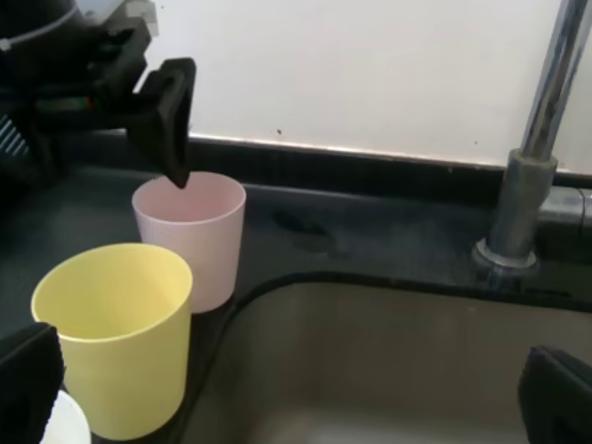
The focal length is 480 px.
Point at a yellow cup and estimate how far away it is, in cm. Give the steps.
Position in the image: (111, 296)
Endpoints: (91, 250), (170, 417)
Apparent span = √((170 - 91)² + (417 - 250)²) = 185 px
Actual span ≈ 10.0 cm
Depth = focal length × actual span / apparent span = 480 × 10.0 / 185 = 25.9 cm
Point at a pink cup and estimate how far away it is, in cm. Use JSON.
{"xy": [192, 232], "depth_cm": 30.2}
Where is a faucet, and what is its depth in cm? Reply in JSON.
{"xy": [536, 203], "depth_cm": 38.4}
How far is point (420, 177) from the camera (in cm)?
49.4
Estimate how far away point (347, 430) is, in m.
0.280
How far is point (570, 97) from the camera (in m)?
0.461
